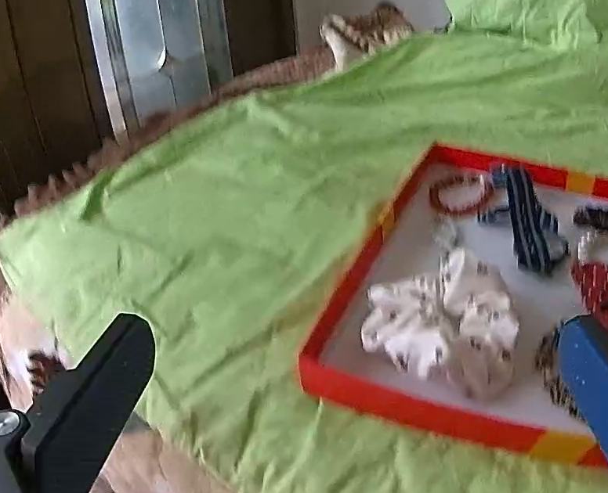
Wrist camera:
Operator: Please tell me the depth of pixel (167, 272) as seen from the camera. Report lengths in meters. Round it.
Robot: 0.34
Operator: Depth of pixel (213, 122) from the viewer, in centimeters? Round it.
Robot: 52
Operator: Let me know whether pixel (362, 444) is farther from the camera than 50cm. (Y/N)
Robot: N.
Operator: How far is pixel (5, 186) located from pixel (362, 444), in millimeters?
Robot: 792
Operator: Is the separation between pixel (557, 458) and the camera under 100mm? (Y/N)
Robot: N.
